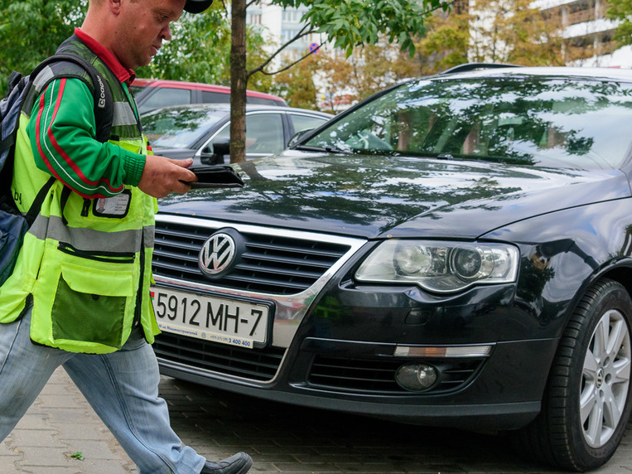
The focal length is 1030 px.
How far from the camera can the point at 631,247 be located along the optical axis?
4313 mm

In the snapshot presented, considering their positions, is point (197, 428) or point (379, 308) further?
point (197, 428)

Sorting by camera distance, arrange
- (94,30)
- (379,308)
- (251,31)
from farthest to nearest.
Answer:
1. (251,31)
2. (379,308)
3. (94,30)

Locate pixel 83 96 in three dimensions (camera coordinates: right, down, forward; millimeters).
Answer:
(-633, -382, 2777)

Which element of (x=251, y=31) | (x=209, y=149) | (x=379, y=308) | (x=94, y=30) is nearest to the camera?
(x=94, y=30)

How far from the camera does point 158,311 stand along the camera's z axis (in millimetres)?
4279

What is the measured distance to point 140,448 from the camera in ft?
10.8

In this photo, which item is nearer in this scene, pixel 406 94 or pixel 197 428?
pixel 197 428

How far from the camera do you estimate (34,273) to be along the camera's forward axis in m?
2.86

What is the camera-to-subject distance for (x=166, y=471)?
332 centimetres

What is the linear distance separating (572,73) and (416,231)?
7.04 ft

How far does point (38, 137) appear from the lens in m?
2.75

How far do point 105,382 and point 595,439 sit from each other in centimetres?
210

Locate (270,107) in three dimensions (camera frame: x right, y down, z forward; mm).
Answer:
(-491, -1398, 11108)

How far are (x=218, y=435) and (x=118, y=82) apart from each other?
6.48 feet

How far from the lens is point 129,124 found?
300cm

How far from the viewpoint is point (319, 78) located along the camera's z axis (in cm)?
4297

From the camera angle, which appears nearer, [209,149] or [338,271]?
[338,271]

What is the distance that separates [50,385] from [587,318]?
2.74 m

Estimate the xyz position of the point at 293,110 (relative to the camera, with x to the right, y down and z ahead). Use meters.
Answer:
(-0.25, -1.41, 11.53)

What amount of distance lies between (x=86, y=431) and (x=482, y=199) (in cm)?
194

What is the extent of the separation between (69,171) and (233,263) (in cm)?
139

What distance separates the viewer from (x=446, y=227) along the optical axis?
12.7ft
